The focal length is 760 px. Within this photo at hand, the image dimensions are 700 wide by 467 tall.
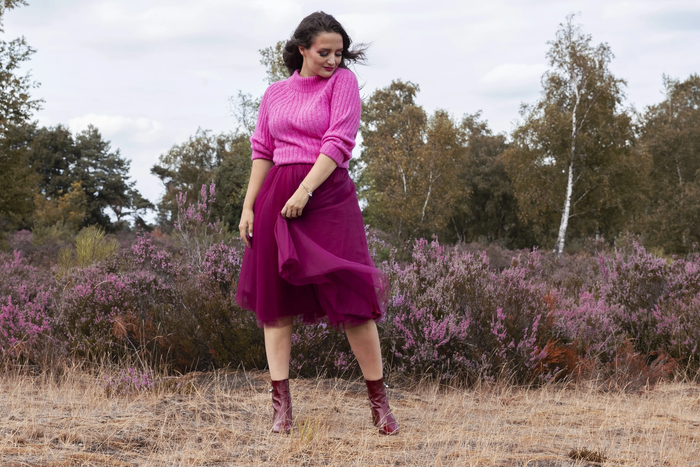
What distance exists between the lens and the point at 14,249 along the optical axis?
17673 millimetres

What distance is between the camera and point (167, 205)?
37718 mm

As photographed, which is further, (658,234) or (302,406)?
(658,234)

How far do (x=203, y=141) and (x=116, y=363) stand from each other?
38.1 metres

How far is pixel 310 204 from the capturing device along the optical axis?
3633 mm

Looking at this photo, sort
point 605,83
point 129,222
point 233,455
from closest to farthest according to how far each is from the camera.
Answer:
point 233,455 → point 605,83 → point 129,222

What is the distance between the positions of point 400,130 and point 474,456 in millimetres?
37963

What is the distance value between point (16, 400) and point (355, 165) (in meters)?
36.7

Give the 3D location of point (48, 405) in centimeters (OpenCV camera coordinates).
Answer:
(-167, 95, 423)

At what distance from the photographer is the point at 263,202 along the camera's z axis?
375 cm

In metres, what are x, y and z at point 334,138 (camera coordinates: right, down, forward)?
(-0.07, -0.45, 3.59)

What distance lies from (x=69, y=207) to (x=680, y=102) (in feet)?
106

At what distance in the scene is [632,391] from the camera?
5.20 metres

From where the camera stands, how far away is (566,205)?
28.6 metres

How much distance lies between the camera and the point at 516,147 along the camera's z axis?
31029mm

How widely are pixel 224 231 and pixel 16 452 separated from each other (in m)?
5.08

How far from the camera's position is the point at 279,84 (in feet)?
13.1

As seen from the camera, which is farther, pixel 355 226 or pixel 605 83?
pixel 605 83

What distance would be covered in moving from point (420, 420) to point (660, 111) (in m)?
39.8

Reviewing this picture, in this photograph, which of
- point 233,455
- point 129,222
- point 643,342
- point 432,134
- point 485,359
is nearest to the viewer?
point 233,455

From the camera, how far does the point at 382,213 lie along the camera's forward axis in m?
34.3

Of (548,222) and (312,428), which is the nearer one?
(312,428)

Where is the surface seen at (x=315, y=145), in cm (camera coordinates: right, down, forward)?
(-17, -44, 372)
